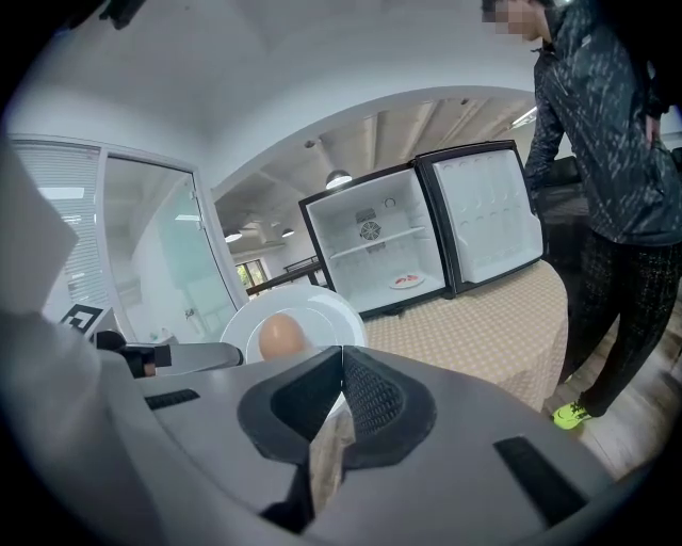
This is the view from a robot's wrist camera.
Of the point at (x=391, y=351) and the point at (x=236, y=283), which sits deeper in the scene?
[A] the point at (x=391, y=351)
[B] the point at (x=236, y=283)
[B] the point at (x=236, y=283)

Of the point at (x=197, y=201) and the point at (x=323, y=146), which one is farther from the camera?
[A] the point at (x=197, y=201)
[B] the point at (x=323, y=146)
[B] the point at (x=323, y=146)

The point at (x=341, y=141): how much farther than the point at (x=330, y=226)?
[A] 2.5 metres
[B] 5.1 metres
[A] 2.5 metres

